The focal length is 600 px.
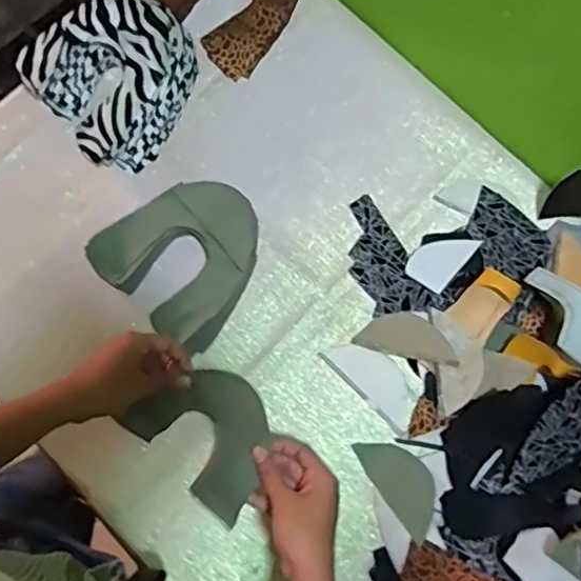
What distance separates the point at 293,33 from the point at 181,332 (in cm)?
38.6

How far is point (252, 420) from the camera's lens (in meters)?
0.55

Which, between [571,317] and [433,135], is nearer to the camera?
[571,317]

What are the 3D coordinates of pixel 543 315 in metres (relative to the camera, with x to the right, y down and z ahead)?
(0.262, 0.025, 0.674)

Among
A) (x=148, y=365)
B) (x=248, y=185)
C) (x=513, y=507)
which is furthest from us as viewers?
(x=248, y=185)

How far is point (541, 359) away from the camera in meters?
0.64

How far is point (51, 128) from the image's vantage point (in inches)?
26.47

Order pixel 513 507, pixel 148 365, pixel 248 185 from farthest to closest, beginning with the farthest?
1. pixel 248 185
2. pixel 513 507
3. pixel 148 365

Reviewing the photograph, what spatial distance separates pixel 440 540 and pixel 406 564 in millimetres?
41

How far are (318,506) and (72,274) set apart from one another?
1.181 feet

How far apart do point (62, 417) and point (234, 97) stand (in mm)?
421

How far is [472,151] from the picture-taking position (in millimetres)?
717

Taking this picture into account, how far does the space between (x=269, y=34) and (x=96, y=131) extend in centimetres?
23.8

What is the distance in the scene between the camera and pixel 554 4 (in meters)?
0.52

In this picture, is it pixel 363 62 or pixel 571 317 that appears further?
pixel 363 62

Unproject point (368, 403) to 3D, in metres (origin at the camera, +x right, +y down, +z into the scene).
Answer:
(0.079, 0.119, 0.655)

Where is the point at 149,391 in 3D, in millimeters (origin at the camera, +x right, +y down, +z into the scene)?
(-126, 89, 528)

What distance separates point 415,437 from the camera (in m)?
0.65

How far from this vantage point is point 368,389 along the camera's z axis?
658mm

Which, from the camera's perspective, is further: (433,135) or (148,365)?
(433,135)

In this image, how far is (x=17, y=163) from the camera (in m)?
0.67

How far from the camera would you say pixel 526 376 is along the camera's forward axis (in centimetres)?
64.5

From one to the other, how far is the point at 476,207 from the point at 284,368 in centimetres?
27.7
